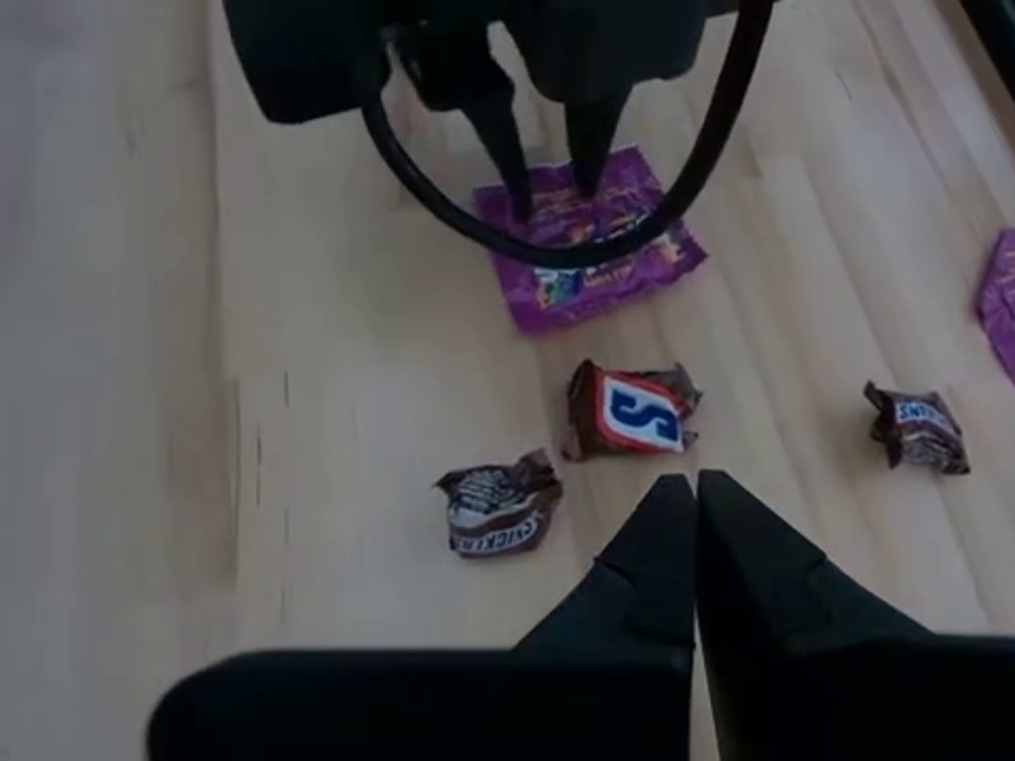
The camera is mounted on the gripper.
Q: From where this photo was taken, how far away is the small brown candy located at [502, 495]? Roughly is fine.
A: 22 cm
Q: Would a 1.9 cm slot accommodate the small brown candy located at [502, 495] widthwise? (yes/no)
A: No
